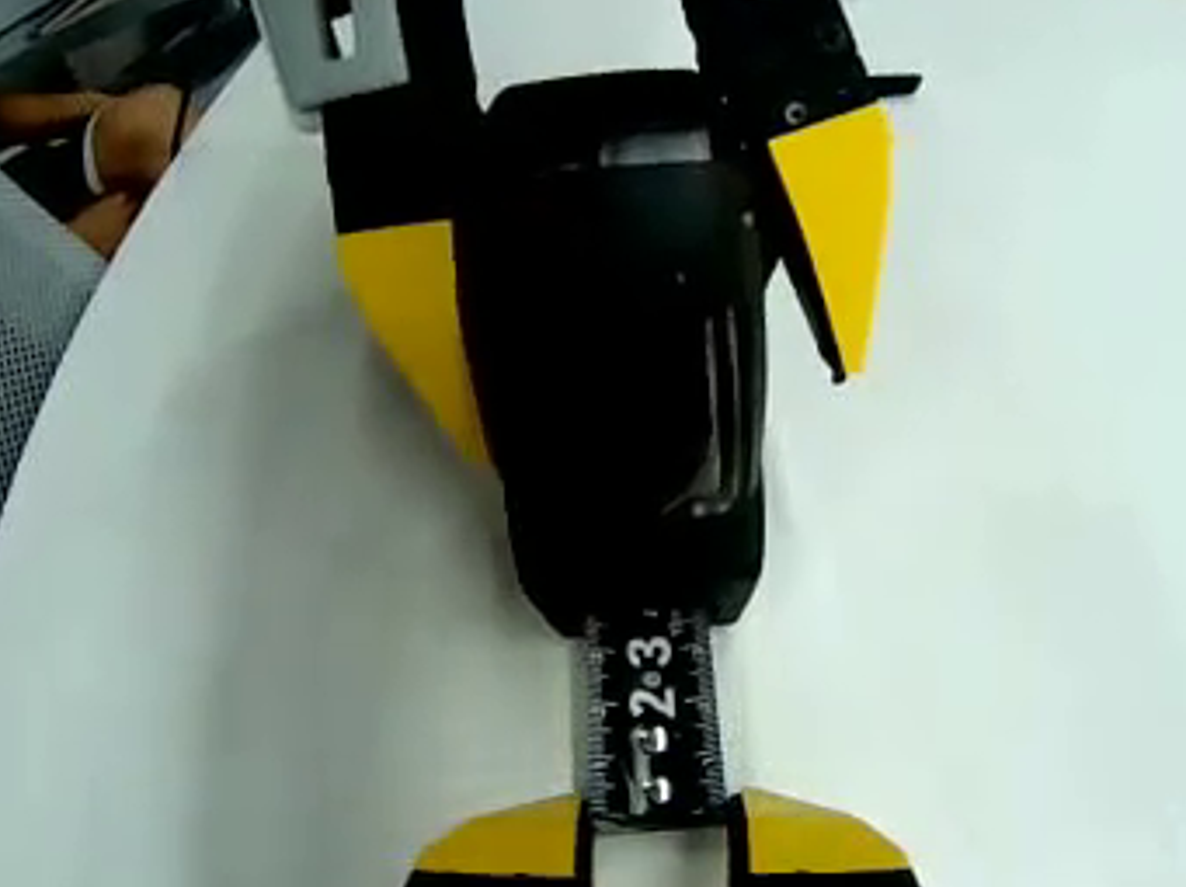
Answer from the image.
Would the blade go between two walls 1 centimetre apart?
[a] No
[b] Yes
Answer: [a]
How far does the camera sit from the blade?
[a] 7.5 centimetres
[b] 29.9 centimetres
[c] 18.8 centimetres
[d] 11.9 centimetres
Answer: [d]
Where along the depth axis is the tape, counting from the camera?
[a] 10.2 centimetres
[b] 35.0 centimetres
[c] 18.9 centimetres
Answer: [a]
